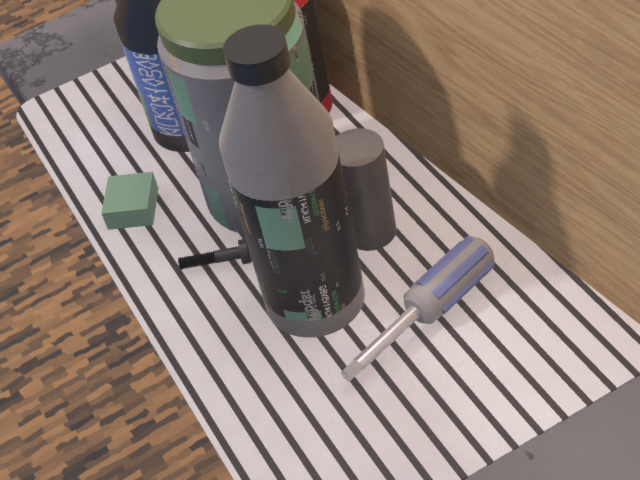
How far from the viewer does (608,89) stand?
21.15 inches

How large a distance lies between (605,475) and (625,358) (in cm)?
7.2

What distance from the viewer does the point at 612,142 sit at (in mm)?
557

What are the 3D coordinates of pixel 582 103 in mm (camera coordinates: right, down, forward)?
(128, -67, 561)

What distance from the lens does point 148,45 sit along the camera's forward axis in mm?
715

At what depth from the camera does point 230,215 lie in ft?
2.303

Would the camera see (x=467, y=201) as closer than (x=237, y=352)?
No

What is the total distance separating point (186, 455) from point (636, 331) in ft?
3.029

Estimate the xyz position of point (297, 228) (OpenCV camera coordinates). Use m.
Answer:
(-0.012, -0.006, 0.589)

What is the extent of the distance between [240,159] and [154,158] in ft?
0.752

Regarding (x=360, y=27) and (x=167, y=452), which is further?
(x=167, y=452)

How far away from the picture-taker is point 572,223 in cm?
62.9

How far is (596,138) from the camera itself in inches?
22.31

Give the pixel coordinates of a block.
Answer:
(130, 200)

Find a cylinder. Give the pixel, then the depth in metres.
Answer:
(367, 187), 0.655 metres

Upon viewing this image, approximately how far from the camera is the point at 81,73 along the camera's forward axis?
33.90 inches

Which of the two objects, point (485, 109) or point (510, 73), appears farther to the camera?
point (485, 109)

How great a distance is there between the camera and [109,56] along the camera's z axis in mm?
870

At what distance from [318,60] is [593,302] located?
0.242 m
